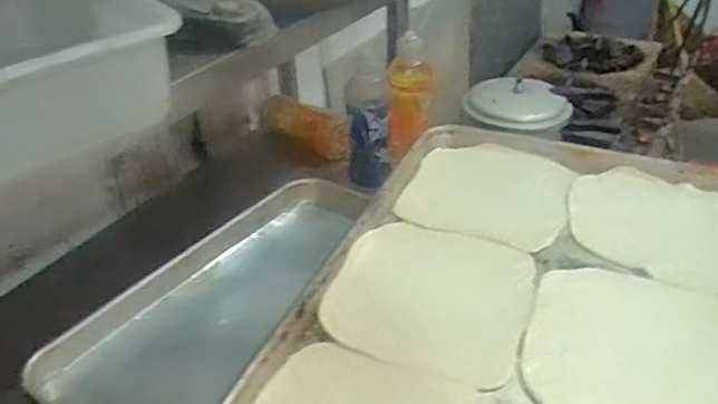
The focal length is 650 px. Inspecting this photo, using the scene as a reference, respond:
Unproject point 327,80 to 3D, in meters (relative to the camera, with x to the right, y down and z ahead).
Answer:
(-0.071, -0.269, 1.452)

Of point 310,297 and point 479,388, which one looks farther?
point 310,297

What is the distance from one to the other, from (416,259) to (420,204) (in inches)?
3.92

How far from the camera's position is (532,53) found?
2.424 metres

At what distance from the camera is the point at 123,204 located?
3.388 feet

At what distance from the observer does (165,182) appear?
43.00 inches

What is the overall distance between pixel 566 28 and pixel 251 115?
1.945 m

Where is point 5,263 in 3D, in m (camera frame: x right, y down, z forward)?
(-0.481, 0.084, 0.887)

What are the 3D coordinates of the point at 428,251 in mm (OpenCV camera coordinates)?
(71, 51, 669)

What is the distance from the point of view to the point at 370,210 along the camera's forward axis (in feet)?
2.275

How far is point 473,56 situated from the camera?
82.97 inches

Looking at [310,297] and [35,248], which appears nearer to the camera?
[310,297]

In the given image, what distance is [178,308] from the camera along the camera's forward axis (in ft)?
2.224

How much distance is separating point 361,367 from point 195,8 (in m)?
0.431

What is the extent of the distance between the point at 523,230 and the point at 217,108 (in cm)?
67.6

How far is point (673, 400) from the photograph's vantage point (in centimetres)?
49.2

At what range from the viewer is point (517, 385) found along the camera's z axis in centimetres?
52.3

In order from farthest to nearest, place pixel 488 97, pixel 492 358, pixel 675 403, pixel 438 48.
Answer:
pixel 438 48
pixel 488 97
pixel 492 358
pixel 675 403

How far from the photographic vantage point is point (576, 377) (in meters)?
0.521

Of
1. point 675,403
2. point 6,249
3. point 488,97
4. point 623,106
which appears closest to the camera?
point 675,403

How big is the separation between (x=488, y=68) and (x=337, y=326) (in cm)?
182.0

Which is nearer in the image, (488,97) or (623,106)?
(488,97)

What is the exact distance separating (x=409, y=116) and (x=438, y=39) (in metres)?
0.934
